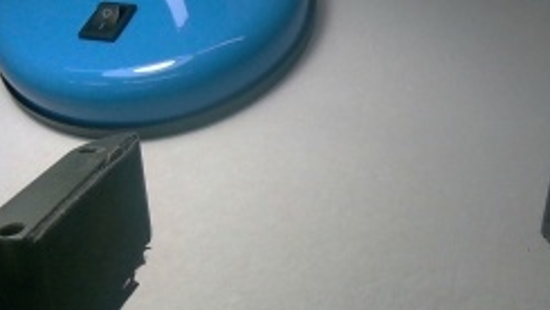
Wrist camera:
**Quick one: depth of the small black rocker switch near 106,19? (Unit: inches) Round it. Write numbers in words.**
eight inches

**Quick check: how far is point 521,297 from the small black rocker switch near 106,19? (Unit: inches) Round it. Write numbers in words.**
seven inches

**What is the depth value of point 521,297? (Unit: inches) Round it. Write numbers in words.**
six inches

